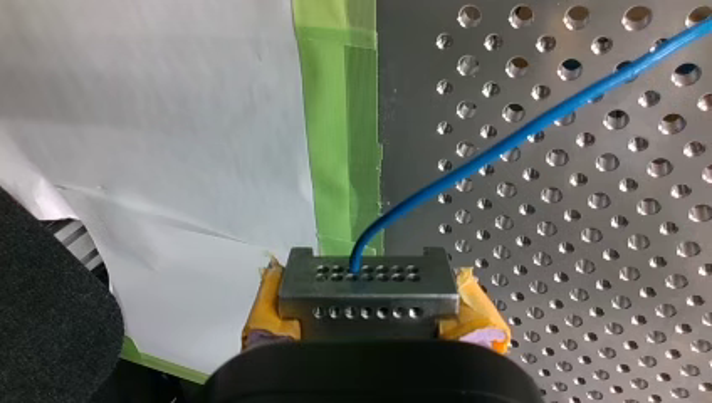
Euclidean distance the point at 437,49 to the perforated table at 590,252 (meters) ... 0.124
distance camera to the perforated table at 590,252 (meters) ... 0.249
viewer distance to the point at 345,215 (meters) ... 0.298
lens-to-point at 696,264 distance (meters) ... 0.232
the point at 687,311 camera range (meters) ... 0.249
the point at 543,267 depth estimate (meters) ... 0.266
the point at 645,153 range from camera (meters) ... 0.211
